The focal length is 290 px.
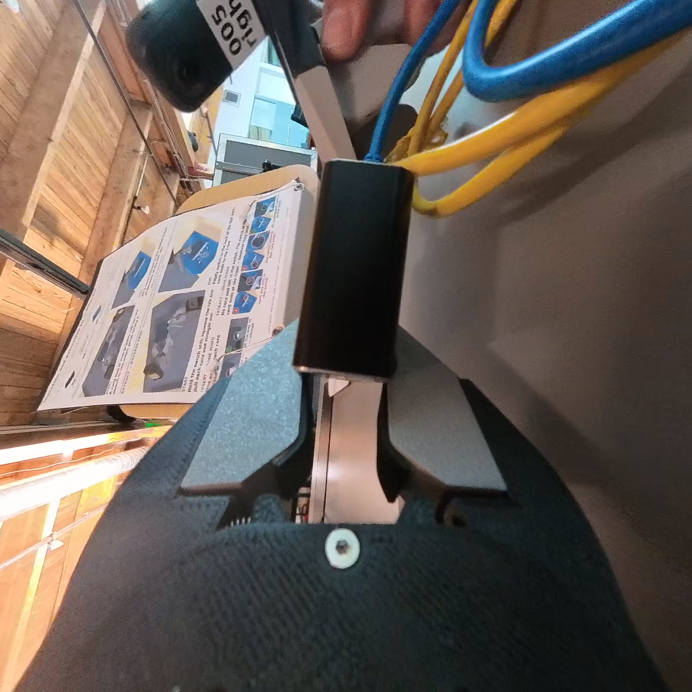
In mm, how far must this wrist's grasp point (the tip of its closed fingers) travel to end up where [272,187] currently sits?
326

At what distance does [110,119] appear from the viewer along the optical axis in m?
3.851

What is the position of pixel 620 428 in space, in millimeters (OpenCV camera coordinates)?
(69, 21, 73)

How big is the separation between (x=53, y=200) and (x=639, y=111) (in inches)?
184.47

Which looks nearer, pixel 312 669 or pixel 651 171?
pixel 312 669

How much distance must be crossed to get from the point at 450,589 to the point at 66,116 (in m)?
4.502

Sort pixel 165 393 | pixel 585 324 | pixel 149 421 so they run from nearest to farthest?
pixel 585 324, pixel 165 393, pixel 149 421

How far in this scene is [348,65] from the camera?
5.55 inches

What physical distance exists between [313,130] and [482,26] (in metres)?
0.080

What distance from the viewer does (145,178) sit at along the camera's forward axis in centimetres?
474.4

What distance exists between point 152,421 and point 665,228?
18.371ft

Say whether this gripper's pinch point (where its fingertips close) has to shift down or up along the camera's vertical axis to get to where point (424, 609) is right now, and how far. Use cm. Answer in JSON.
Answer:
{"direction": "down", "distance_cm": 5.4}

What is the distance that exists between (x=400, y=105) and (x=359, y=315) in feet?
0.517

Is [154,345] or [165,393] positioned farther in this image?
[154,345]

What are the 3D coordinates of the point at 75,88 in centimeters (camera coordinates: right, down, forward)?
(-268.9, -256.7, 289.0)

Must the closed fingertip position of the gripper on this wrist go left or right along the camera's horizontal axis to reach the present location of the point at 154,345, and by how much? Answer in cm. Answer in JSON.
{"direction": "left", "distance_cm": 23.0}

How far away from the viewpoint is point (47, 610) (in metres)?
3.636

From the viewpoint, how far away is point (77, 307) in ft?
11.566

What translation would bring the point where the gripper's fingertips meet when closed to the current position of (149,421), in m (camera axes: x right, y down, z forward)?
(-3.059, 1.186, 4.373)

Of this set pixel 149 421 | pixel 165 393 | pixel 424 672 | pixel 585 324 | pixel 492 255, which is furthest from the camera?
pixel 149 421

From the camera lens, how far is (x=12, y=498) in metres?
2.128

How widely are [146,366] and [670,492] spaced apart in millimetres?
410

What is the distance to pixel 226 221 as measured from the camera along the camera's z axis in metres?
0.396

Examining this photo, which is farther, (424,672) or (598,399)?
(598,399)

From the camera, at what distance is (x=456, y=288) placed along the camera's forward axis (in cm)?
15.3

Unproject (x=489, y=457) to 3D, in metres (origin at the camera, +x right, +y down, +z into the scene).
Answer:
(0.034, 0.027, 0.069)

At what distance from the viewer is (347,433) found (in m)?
0.346
